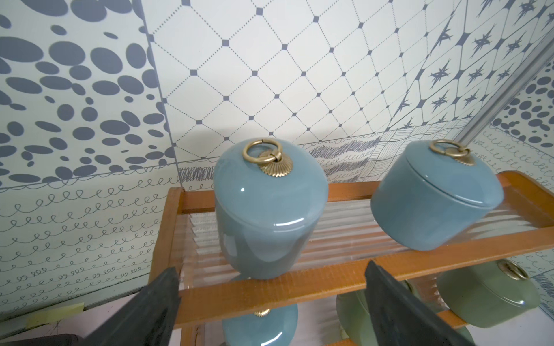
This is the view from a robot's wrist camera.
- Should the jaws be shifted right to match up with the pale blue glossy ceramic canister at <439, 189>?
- yep
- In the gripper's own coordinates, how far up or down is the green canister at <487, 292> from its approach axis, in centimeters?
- down: 15.4 centimeters
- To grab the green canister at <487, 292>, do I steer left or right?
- right
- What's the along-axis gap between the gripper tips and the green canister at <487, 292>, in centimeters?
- roughly 9.0 centimeters
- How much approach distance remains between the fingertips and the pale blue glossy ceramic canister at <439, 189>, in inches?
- roughly 2.5 inches
